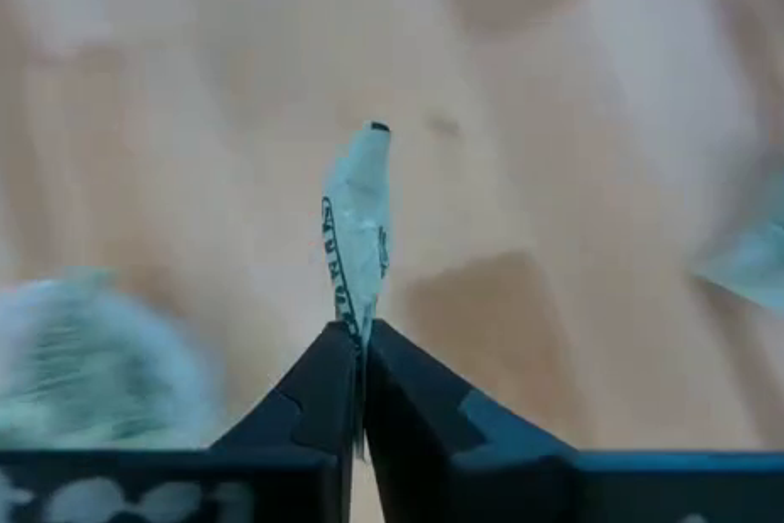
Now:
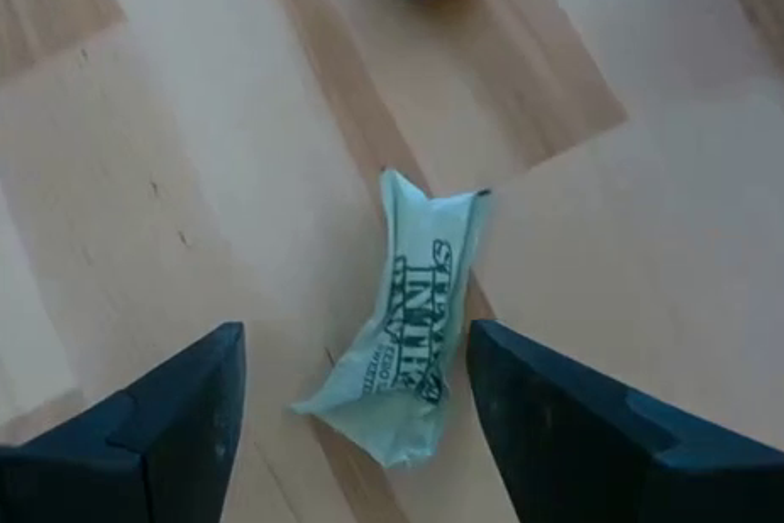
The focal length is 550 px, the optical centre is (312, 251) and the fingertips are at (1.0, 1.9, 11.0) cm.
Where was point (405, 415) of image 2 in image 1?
out of view
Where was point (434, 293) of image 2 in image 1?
out of view
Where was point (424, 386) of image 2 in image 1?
out of view
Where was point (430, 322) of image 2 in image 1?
out of view
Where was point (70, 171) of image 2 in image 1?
[530, 104]
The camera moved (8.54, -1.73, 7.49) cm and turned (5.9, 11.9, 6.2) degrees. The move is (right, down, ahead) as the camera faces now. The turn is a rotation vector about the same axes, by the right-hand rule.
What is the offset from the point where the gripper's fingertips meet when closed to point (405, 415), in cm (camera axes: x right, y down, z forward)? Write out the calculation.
Match in image 1: out of view, so can't triangulate
Estimated depth ≈ 10.4 cm
Right of the camera = (x - centre x) · depth / focal length = (405 - 312) · 10.4 / 550 = 1.8 cm
Down from the camera = (y - centre y) · depth / focal length = (415 - 251) · 10.4 / 550 = 3.1 cm
From the fingertips = (right, down, depth) - fingertips = (1.8, 3.1, 10.4) - (1.0, 1.9, 11.0) = (0.8, 1.2, -0.6) cm
Is that point where the fingertips would close? yes
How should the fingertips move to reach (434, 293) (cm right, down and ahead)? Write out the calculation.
Match in image 1: out of view, so can't triangulate
Estimated depth ≈ 10.4 cm
Right of the camera = (x - centre x) · depth / focal length = (434 - 312) · 10.4 / 550 = 2.3 cm
Down from the camera = (y - centre y) · depth / focal length = (293 - 251) · 10.4 / 550 = 0.8 cm
From the fingertips = (right, down, depth) - fingertips = (2.3, 0.8, 10.4) - (1.0, 1.9, 11.0) = (1.3, -1.1, -0.6) cm
Is that point where the fingertips would close? maybe
